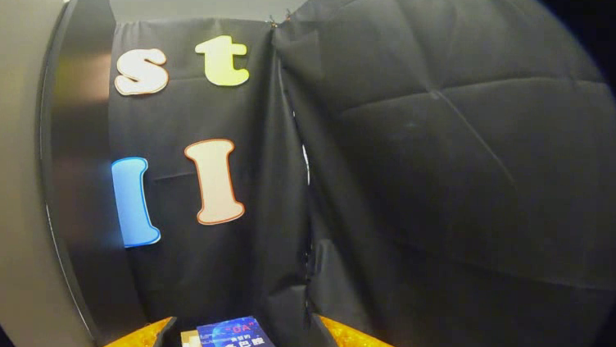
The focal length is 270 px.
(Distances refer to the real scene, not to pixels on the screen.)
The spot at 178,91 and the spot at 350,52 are 58.0 centimetres apart.
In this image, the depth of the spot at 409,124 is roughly 54.9 centimetres.
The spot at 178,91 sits 80.0 centimetres from the camera.
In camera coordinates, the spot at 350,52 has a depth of 67.0 centimetres.
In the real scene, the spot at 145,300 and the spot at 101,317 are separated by 53.2 centimetres, point to point.
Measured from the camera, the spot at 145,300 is 64.6 centimetres away.
